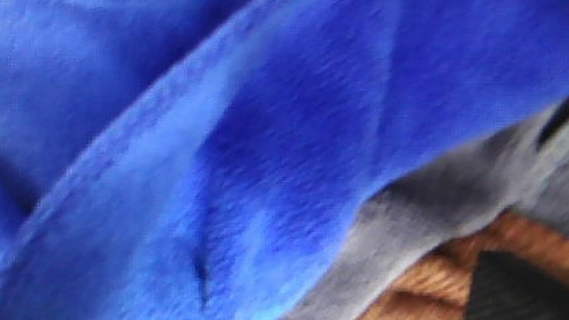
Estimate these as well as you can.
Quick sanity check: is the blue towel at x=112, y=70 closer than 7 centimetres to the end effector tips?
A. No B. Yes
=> B
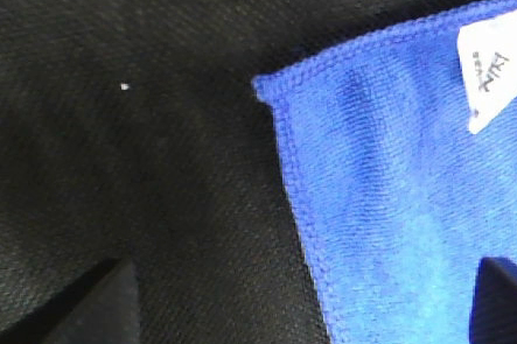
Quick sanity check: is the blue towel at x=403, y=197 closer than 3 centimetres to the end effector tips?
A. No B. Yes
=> A
